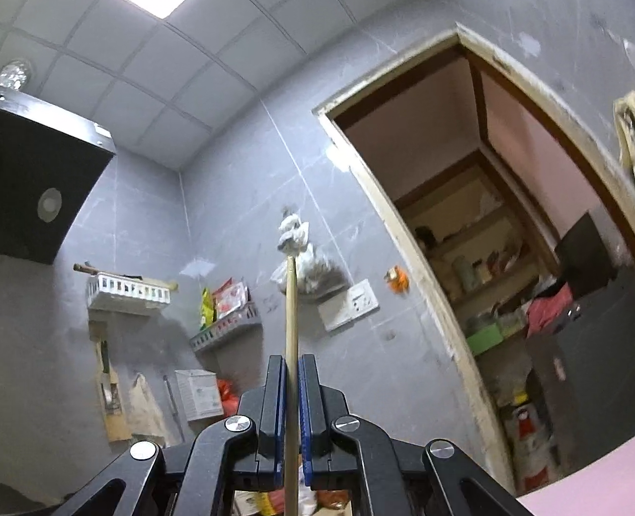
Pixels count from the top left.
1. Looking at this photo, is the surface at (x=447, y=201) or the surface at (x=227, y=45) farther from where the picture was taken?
the surface at (x=447, y=201)
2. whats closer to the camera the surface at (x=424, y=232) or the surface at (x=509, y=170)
the surface at (x=509, y=170)
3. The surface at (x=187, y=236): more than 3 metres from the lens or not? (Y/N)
N
